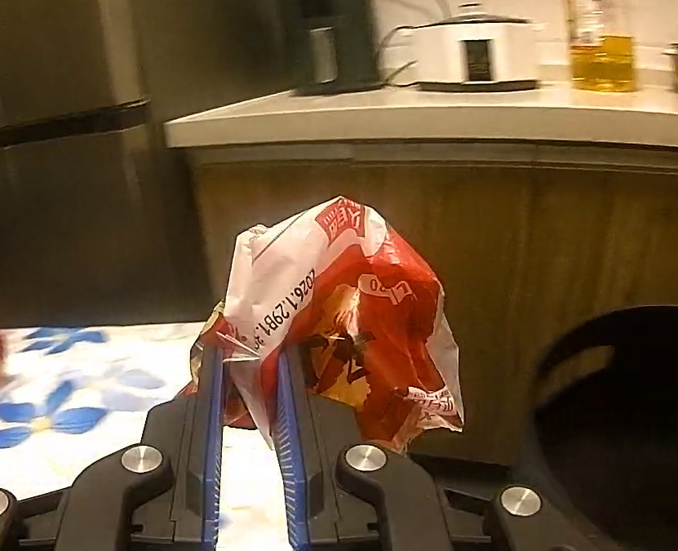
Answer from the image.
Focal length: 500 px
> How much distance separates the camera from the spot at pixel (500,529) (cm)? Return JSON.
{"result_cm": 6.3}
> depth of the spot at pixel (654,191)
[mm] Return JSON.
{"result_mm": 663}
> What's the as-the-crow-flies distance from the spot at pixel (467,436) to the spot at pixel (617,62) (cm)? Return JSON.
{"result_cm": 81.9}
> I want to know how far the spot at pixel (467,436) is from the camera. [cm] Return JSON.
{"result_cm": 97.1}
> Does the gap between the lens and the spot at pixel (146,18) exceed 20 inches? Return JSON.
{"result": true}
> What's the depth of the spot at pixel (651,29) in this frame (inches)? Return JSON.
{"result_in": 38.4}
